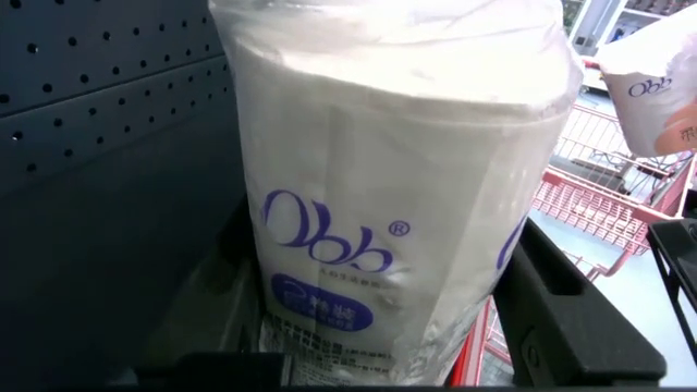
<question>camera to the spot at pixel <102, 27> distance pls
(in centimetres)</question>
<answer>25.5 cm</answer>
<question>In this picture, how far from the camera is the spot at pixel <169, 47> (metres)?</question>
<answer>0.314 m</answer>
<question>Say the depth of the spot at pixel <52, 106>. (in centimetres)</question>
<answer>24.3 cm</answer>
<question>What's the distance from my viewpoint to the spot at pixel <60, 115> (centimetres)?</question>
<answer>24.9 cm</answer>
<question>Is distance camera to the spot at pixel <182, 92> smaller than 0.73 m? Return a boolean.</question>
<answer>True</answer>
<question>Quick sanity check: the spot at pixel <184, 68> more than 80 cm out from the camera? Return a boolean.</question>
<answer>False</answer>
